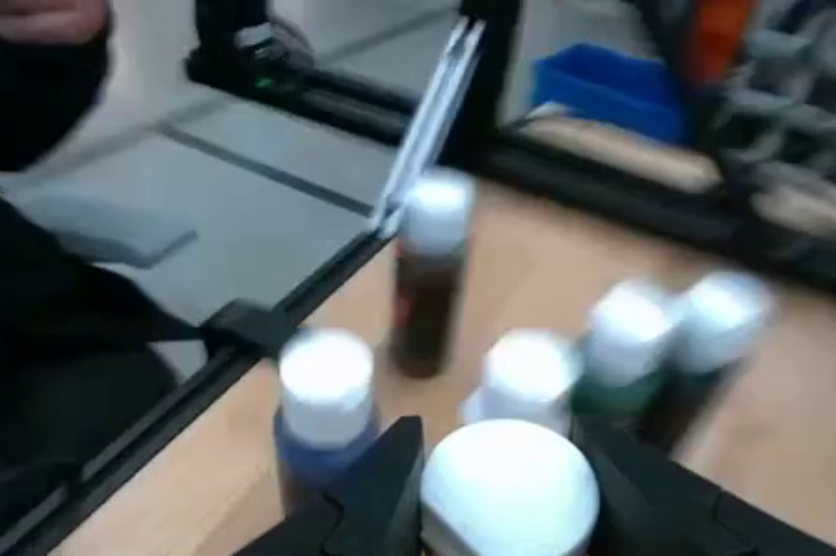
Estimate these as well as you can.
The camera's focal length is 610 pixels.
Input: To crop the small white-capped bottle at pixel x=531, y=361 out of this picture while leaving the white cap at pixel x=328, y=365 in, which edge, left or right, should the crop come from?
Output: Right.
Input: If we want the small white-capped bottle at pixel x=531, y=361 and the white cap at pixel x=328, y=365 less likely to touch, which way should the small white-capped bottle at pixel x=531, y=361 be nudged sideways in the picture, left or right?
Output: Right.
